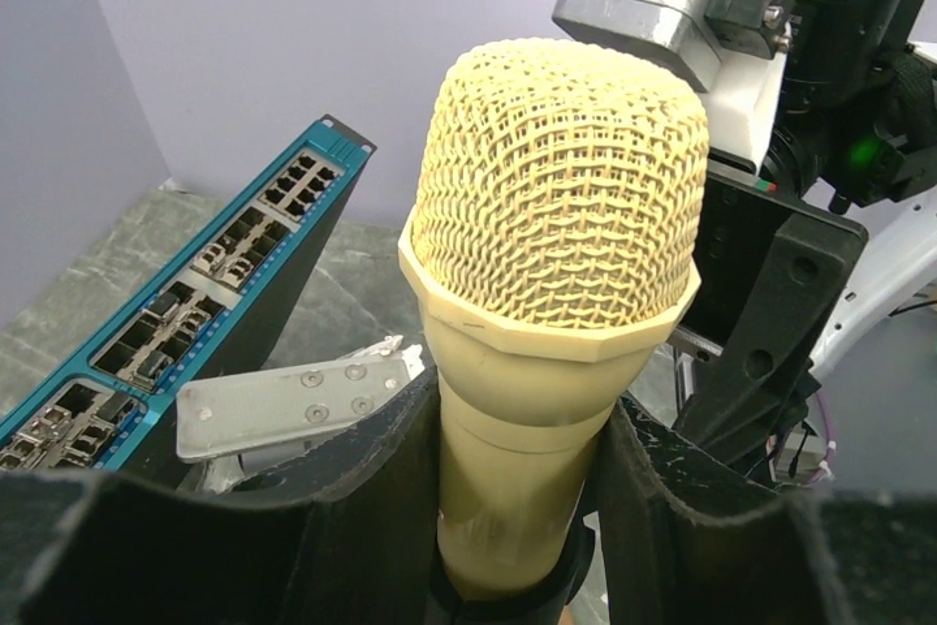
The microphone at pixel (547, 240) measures 3.7 cm across.
